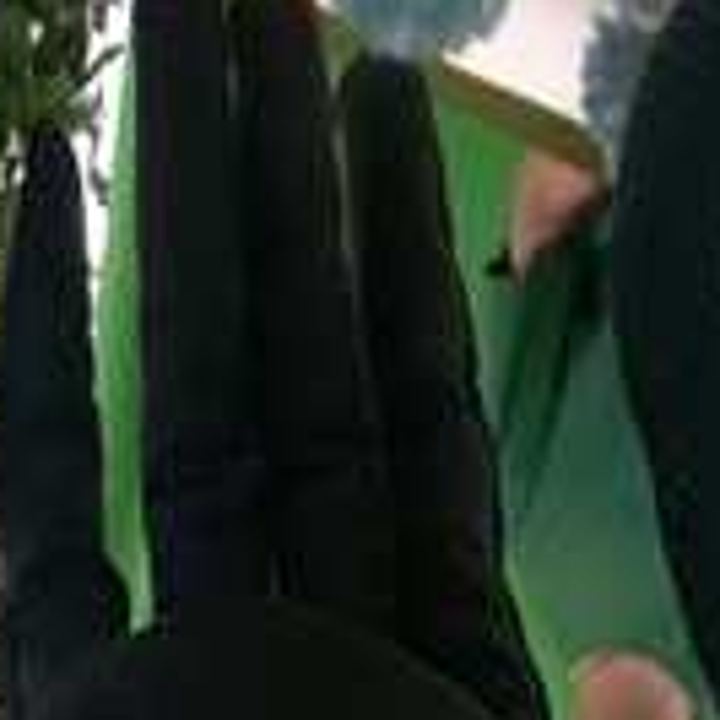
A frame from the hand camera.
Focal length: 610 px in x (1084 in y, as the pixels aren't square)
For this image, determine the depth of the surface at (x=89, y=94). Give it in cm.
272.1 centimeters
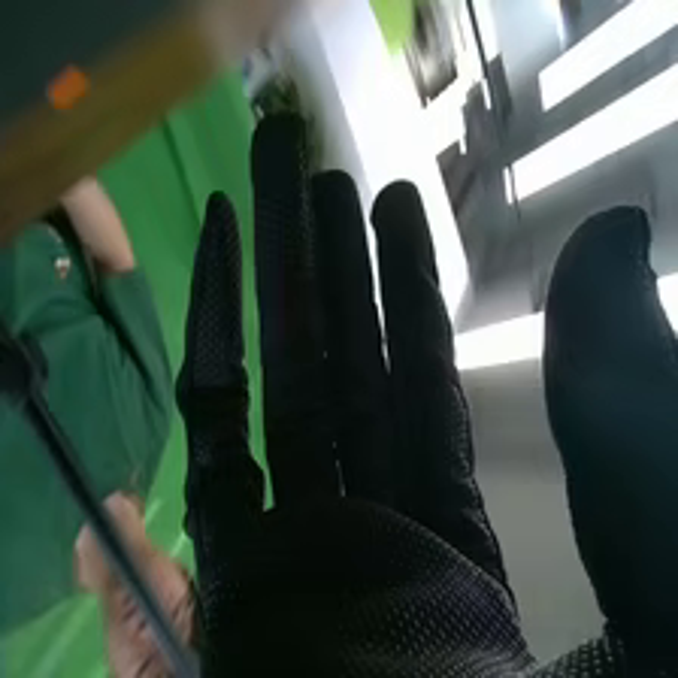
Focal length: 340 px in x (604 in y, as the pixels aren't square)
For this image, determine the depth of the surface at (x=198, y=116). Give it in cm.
117.1 centimeters
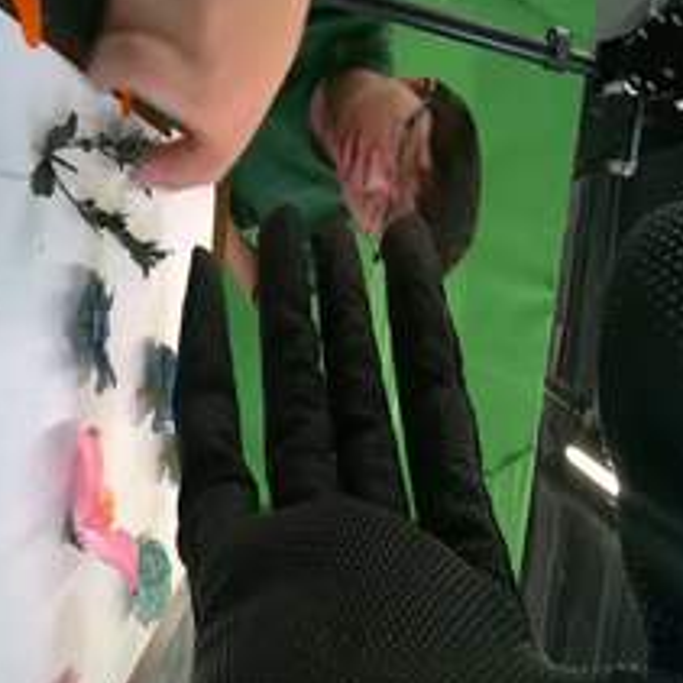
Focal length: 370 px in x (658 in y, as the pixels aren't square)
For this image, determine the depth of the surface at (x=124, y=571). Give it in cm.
25.9 centimeters
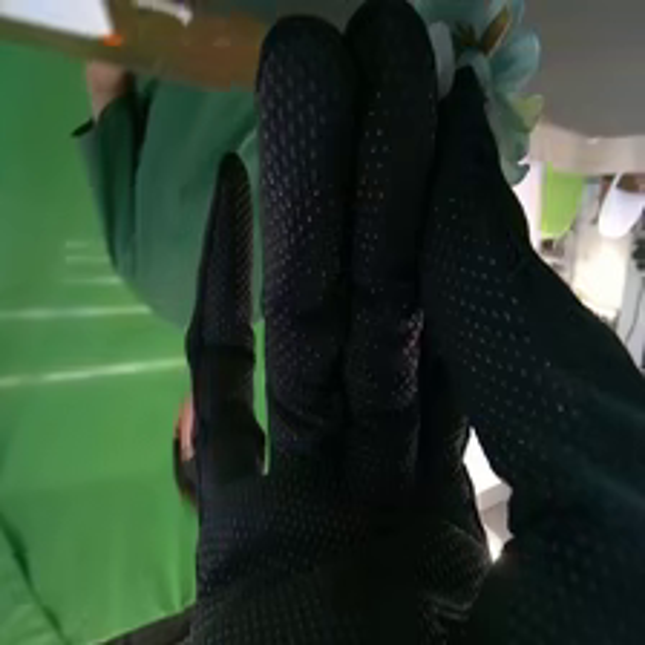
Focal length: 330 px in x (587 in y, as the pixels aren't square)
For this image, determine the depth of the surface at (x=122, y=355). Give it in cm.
103.0 centimeters
